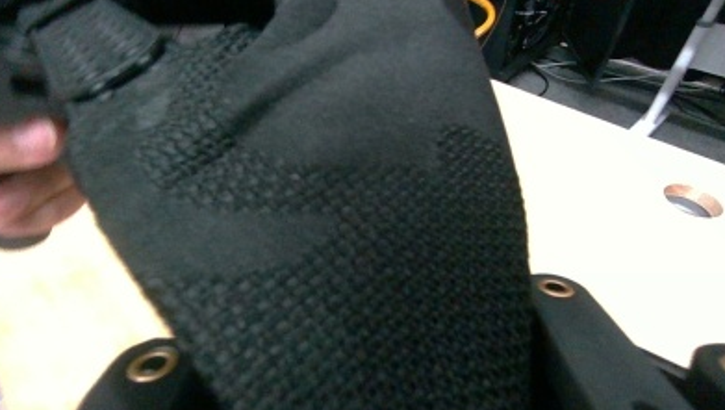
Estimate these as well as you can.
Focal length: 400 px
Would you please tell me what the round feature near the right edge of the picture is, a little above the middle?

A hole in the tabletop

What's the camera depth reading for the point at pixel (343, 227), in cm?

6.1 cm

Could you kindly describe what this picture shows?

A black textured fabric item with a strap fills the middle of the view above a pale tabletop, with a person's fingers at the left and dark gripper fingers at the bottom.

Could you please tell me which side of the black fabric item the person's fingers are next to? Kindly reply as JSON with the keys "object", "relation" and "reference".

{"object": "person's fingers", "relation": "to the left of", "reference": "black fabric item"}

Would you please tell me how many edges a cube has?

A cube has 12 edges.

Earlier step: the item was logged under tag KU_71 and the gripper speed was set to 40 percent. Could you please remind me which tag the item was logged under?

The item was logged under tag KU_71.

